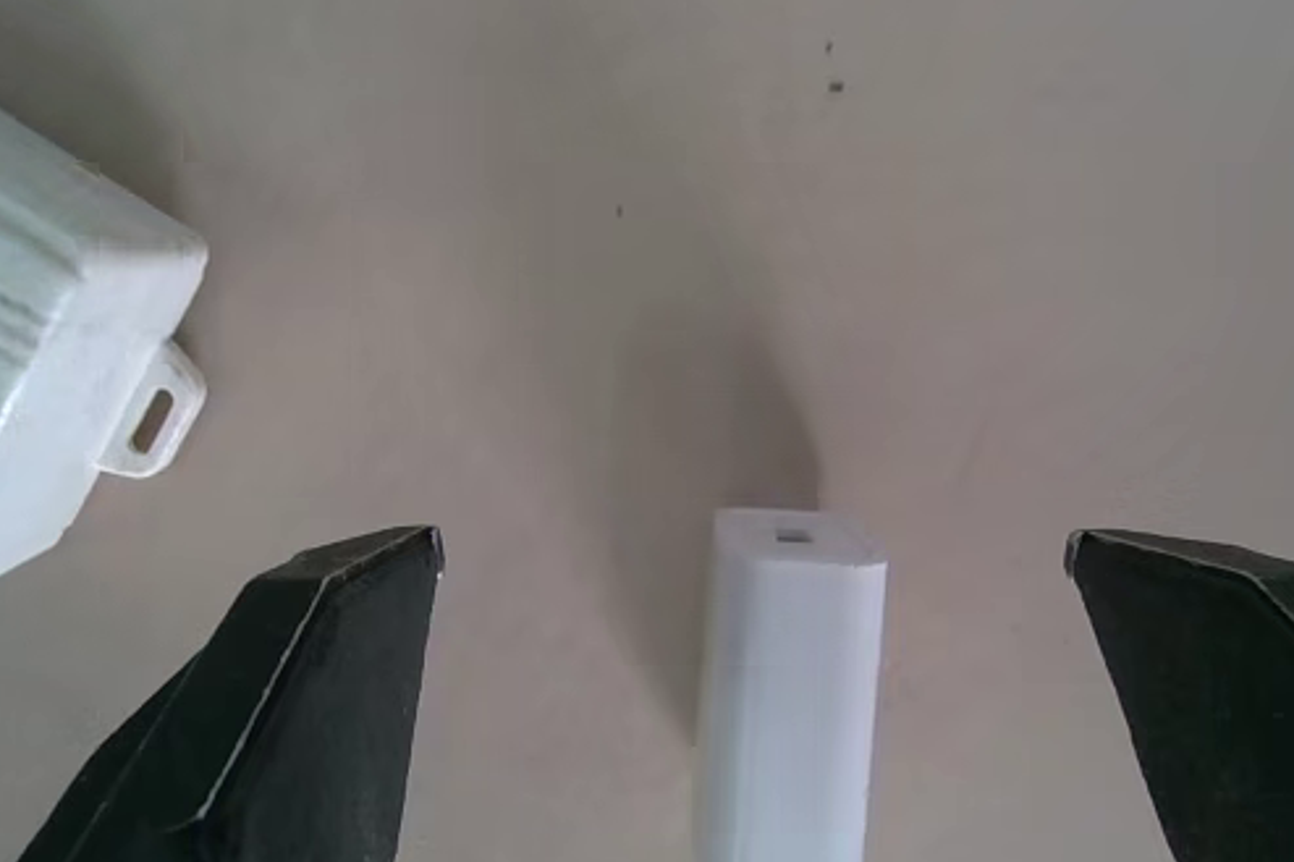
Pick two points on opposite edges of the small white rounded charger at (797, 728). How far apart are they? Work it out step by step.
Physical size: about 2.4 cm
Edge pixels: (697, 721), (872, 734)
Size in the image = sqrt((872 - 697)^2 + (734 - 721)^2) = 175 px
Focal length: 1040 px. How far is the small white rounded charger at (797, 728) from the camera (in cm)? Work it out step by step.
Depth = focal length * physical size / size in the image = 1040 * 2.4 / 175 = 14.3 cm
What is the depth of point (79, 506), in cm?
15.4
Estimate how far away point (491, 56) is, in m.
0.14
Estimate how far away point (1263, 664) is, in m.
0.07
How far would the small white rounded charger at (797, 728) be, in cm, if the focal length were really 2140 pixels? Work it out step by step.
Depth = focal length * physical size / size in the image = 2140 * 2.4 / 175 = 29.3 cm
